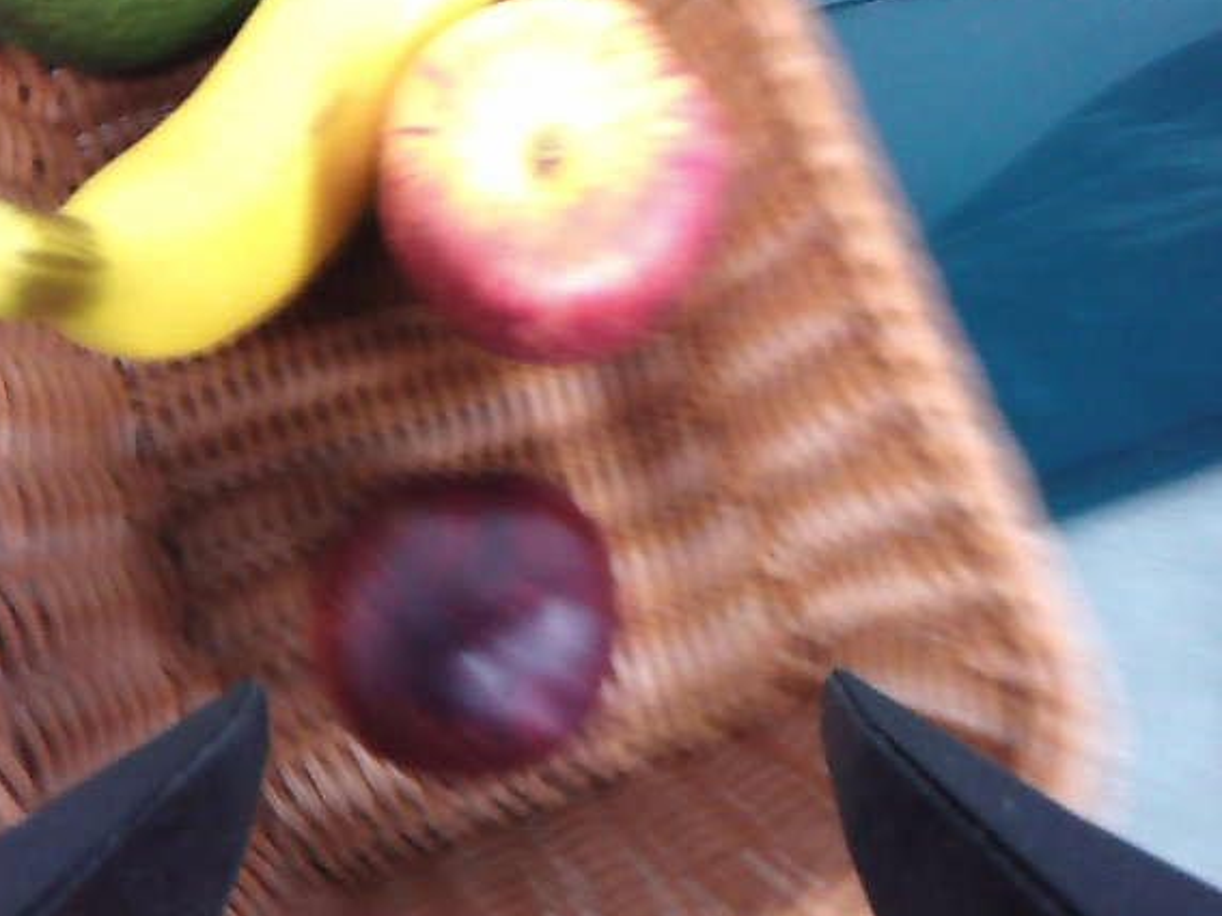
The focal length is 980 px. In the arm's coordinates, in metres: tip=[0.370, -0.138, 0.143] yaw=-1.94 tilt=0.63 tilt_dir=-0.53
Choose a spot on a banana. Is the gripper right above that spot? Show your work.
Banana: pixel (233, 190)
Going straight down, the gripper lands at: (525, 712)
Error right in the picture ~ -0.056 m
Error up in the picture ~ 0.096 m
Picture right, in the arm's axes = (cos(yaw), sin(yaw)) = (cos(-1.94), sin(-1.94)) = (-0.361, -0.933)
Picture up, in the arm's axes = (-sin(yaw), cos(yaw)) = (0.933, -0.361)
Move = error right * picture right + error up * picture up = -0.056 * (-0.361, -0.933) + 0.096 * (0.933, -0.361) = (0.110, 0.018) m
Target = tip + move = (0.370, -0.138) + (0.110, 0.018) = (0.480, -0.120) m
Distance to move = sqrt(0.110**2 + 0.018**2) = 0.111 m
Lined up (within 0.02 m)? 0.111 >= 0.02, so no
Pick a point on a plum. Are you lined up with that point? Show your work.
Plum: pixel (470, 626)
Going straight down, the gripper lands at: (525, 712)
Error right in the picture ~ -0.010 m
Error up in the picture ~ 0.014 m
Picture right, in the arm's axes = (cos(yaw), sin(yaw)) = (cos(-1.94), sin(-1.94)) = (-0.361, -0.933)
Picture up, in the arm's axes = (-sin(yaw), cos(yaw)) = (0.933, -0.361)
Move = error right * picture right + error up * picture up = -0.010 * (-0.361, -0.933) + 0.014 * (0.933, -0.361) = (0.017, 0.004) m
Target = tip + move = (0.370, -0.138) + (0.017, 0.004) = (0.387, -0.134) m
Distance to move = sqrt(0.017**2 + 0.004**2) = 0.017 m
Lined up (within 0.02 m)? 0.017 < 0.02, so yes
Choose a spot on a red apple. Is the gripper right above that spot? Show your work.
Red apple: pixel (552, 167)
Going straight down, the gripper lands at: (525, 712)
Error right in the picture ~ 0.004 m
Error up in the picture ~ 0.098 m
Picture right, in the arm's axes = (cos(yaw), sin(yaw)) = (cos(-1.94), sin(-1.94)) = (-0.361, -0.933)
Picture up, in the arm's axes = (-sin(yaw), cos(yaw)) = (0.933, -0.361)
Move = error right * picture right + error up * picture up = 0.004 * (-0.361, -0.933) + 0.098 * (0.933, -0.361) = (0.090, -0.039) m
Target = tip + move = (0.370, -0.138) + (0.090, -0.039) = (0.460, -0.177) m
Distance to move = sqrt(0.090**2 + (-0.039)**2) = 0.098 m
Lined up (within 0.02 m)? 0.098 >= 0.02, so no
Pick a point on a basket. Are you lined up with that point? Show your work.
Basket: pixel (813, 492)
Going straight down, the gripper lands at: (525, 712)
Error right in the picture ~ 0.068 m
Error up in the picture ~ 0.049 m
Picture right, in the arm's axes = (cos(yaw), sin(yaw)) = (cos(-1.94), sin(-1.94)) = (-0.361, -0.933)
Picture up, in the arm's axes = (-sin(yaw), cos(yaw)) = (0.933, -0.361)
Move = error right * picture right + error up * picture up = 0.068 * (-0.361, -0.933) + 0.049 * (0.933, -0.361) = (0.021, -0.081) m
Target = tip + move = (0.370, -0.138) + (0.021, -0.081) = (0.391, -0.219) m
Distance to move = sqrt(0.021**2 + (-0.081)**2) = 0.084 m
Lined up (within 0.02 m)? 0.084 >= 0.02, so no
